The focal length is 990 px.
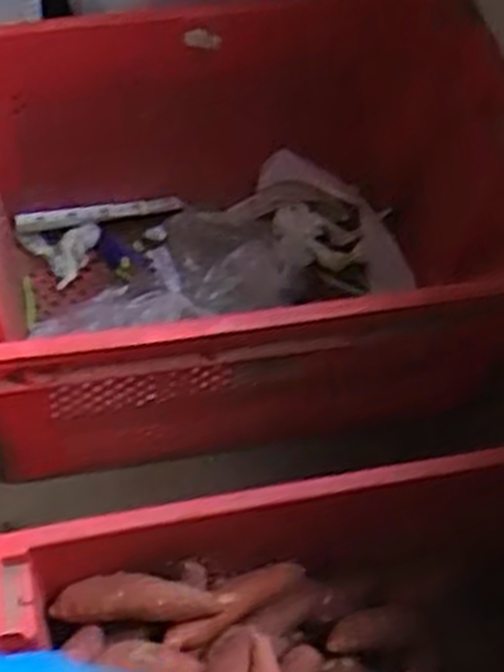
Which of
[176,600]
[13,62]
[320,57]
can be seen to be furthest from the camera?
[320,57]

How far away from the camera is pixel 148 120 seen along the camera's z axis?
1.186 meters

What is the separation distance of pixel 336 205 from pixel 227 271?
22.9 cm

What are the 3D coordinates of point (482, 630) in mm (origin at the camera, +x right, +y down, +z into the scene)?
(208, 267, 912)

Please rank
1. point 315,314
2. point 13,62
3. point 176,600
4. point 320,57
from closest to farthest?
point 176,600 < point 315,314 < point 13,62 < point 320,57

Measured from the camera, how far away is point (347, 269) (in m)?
1.276

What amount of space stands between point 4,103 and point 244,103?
0.954 feet

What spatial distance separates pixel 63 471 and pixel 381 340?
39.2 cm

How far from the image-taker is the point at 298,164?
126.1 centimetres

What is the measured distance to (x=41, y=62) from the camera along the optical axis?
1.086m

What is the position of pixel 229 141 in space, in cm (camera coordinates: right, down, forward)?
(-2.9, -24.5, 124.4)

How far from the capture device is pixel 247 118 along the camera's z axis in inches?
48.31

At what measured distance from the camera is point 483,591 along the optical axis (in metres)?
0.910

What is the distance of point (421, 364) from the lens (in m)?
1.033

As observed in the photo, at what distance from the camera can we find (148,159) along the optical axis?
1229 mm

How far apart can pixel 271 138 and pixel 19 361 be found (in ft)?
1.771

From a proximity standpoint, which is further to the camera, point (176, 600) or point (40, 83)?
point (40, 83)

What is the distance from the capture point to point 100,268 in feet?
4.134

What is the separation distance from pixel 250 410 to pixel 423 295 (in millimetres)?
245

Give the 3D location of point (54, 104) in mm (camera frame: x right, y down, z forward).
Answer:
(-229, -269, 1132)

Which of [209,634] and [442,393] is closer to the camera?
[209,634]

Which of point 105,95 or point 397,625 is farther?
point 105,95

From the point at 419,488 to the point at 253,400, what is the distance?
0.219 m
